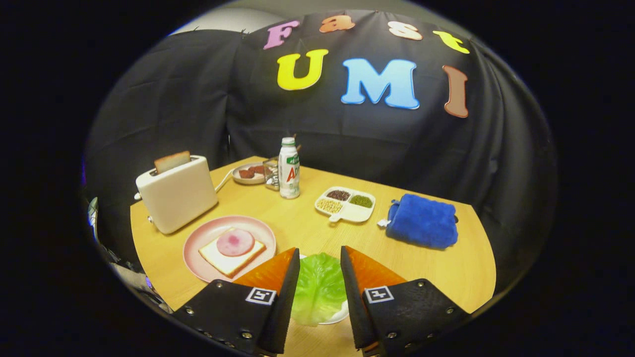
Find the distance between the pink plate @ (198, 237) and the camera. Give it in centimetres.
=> The camera is 27.2 centimetres from the pink plate @ (198, 237).
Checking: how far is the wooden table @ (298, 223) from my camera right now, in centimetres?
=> I'd say 40.3 centimetres.
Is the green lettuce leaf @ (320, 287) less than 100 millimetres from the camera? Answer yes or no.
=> No
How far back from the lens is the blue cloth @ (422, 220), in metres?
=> The blue cloth @ (422, 220) sits about 0.324 metres away.
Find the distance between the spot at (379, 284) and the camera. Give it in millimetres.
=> The spot at (379, 284) sits about 74 millimetres away.
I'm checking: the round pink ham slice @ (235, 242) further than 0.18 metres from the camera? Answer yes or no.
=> Yes
